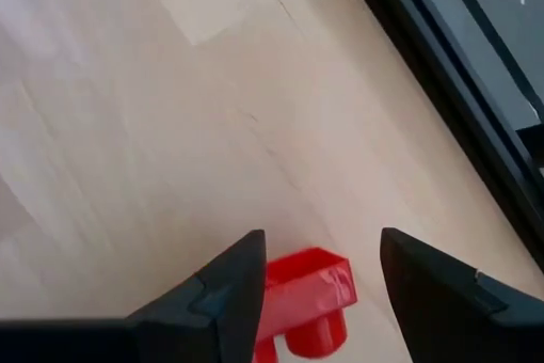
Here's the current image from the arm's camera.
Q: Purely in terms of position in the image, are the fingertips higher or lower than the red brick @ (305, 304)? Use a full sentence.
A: The fingertips are higher in the image.
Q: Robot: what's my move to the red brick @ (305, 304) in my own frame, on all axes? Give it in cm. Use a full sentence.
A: Relative to the gripper's fingertips, the red brick @ (305, 304) is positioned 0.3 cm left, 3.3 cm down and 1.2 cm forward.
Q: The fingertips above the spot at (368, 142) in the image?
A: No.
